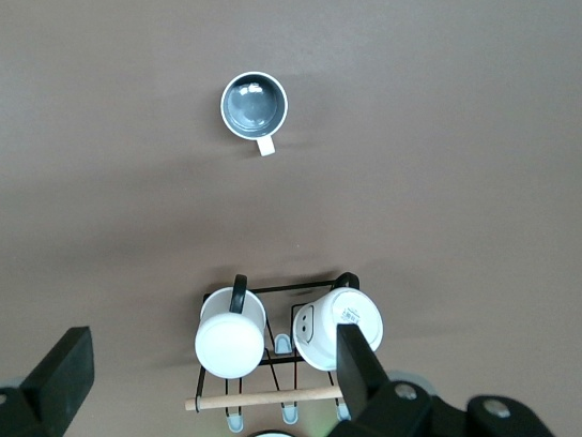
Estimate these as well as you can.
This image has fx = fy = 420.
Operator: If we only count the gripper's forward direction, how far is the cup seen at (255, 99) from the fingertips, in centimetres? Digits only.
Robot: 42.7
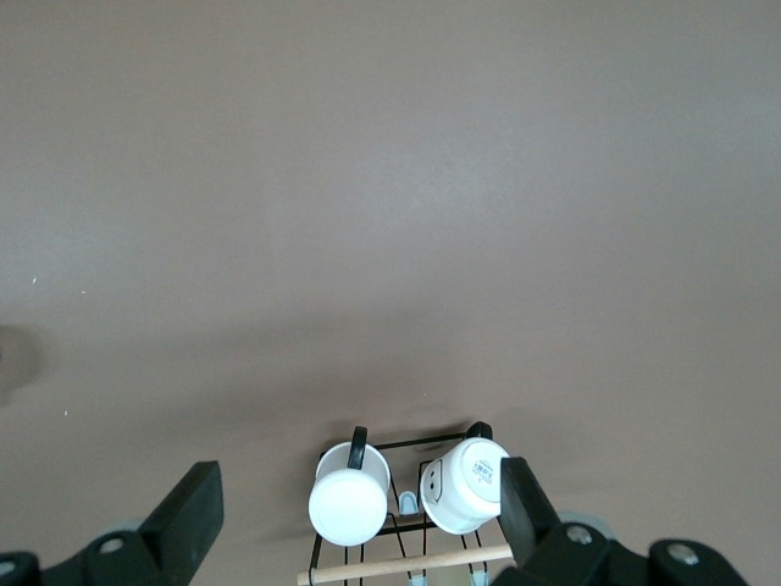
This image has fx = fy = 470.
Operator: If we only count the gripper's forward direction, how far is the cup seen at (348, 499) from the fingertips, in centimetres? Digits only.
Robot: 33.4
